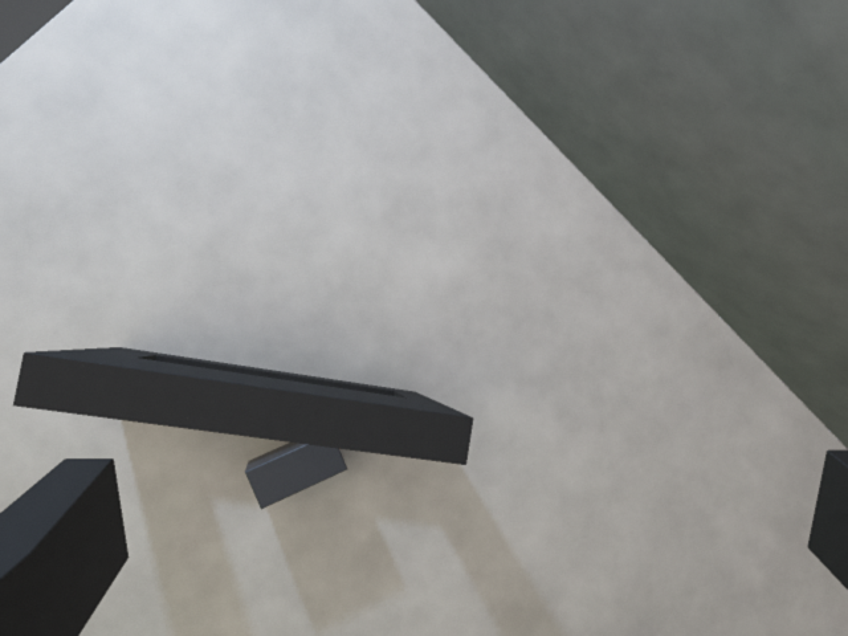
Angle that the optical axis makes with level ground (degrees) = 79
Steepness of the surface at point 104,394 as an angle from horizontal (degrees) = 0
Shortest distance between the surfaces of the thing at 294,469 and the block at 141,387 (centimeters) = 1
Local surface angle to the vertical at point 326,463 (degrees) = 90
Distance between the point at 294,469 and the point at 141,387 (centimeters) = 16
